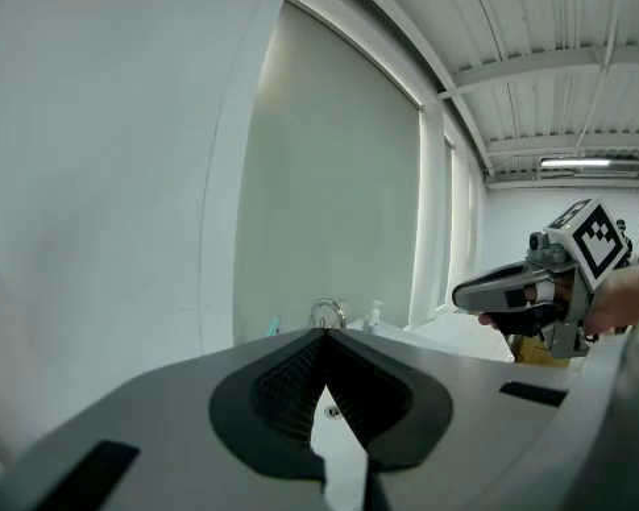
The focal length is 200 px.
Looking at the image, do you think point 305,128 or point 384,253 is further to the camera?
point 384,253

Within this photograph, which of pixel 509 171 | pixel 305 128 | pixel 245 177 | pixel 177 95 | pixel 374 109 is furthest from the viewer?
pixel 509 171

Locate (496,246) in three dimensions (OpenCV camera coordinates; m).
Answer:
(3.364, -0.077, 3.013)

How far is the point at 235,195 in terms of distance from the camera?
553 millimetres

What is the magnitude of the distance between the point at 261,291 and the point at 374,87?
136.5 cm

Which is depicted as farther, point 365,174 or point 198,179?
point 365,174

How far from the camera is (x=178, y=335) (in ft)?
1.643

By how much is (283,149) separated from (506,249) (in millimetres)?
4290

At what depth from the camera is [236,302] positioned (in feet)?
2.337

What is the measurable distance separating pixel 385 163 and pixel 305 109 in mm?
631

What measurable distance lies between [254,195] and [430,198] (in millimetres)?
1381

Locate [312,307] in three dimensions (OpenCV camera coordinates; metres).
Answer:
(-0.032, 0.249, 0.942)

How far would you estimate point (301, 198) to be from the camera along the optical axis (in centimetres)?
81.1

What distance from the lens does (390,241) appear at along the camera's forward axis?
1.275m

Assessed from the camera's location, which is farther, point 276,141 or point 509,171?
point 509,171

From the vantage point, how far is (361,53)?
0.864m

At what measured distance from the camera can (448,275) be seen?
2.099 meters

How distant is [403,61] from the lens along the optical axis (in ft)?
2.956

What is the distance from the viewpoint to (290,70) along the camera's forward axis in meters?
0.655

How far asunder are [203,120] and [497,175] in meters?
4.539

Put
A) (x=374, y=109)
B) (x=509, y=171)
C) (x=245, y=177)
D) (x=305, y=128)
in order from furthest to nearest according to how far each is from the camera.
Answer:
(x=509, y=171)
(x=374, y=109)
(x=305, y=128)
(x=245, y=177)

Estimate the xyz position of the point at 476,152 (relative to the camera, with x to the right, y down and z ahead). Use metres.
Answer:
(2.339, -1.495, 2.212)

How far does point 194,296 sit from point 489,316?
646 mm
